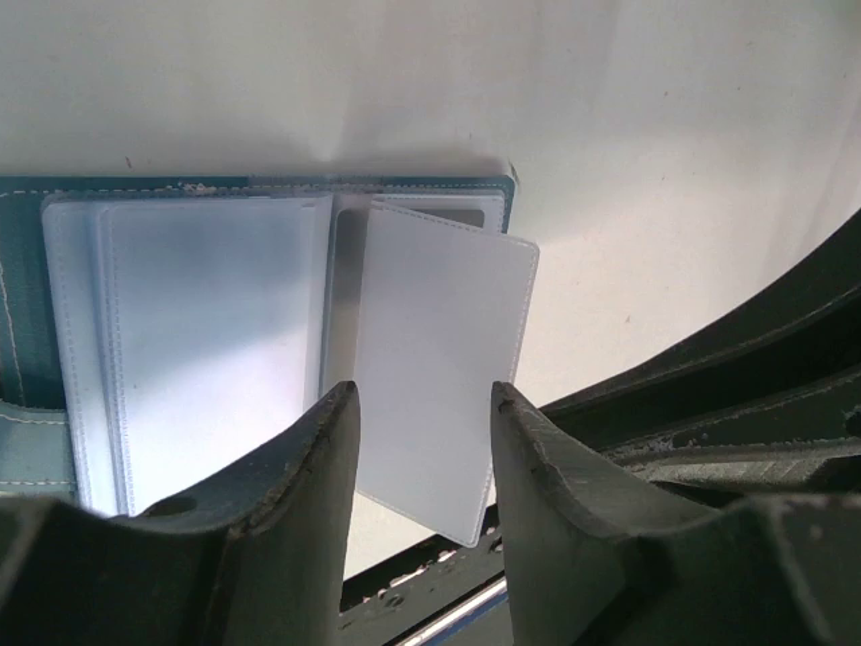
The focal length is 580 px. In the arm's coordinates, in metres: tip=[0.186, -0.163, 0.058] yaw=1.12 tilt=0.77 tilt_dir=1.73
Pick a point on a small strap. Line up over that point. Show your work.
Small strap: pixel (12, 456)
Where the gripper would land: (334, 331)
Gap right in the picture ≈ -0.087 m
Gap up in the picture ≈ 0.000 m
Picture right, in the arm's axes = (cos(yaw), sin(yaw)) = (cos(1.12), sin(1.12)) = (0.436, 0.900)
Picture up, in the arm's axes = (-sin(yaw), cos(yaw)) = (-0.900, 0.436)
Move = gap right × picture right + gap up × picture up = -0.087 × (0.436, 0.900) + 0.000 × (-0.900, 0.436) = (-0.038, -0.078) m
New position = tip + move = (0.186, -0.163) + (-0.038, -0.078) = (0.148, -0.241) m
Length of the move = √((-0.038)² + (-0.078)²) = 0.087 m
Already lined up (within 0.02 m)? 0.087 ≥ 0.02, so no
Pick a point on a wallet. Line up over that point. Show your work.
Wallet: pixel (202, 296)
Where the gripper would land: (334, 331)
Gap right in the picture ≈ -0.039 m
Gap up in the picture ≈ 0.025 m
Picture right, in the arm's axes = (cos(yaw), sin(yaw)) = (cos(1.12), sin(1.12)) = (0.436, 0.900)
Picture up, in the arm's axes = (-sin(yaw), cos(yaw)) = (-0.900, 0.436)
Move = gap right × picture right + gap up × picture up = -0.039 × (0.436, 0.900) + 0.025 × (-0.900, 0.436) = (-0.040, -0.024) m
New position = tip + move = (0.186, -0.163) + (-0.040, -0.024) = (0.146, -0.187) m
Length of the move = √((-0.040)² + (-0.024)²) = 0.047 m
Already lined up (within 0.02 m)? 0.047 ≥ 0.02, so no
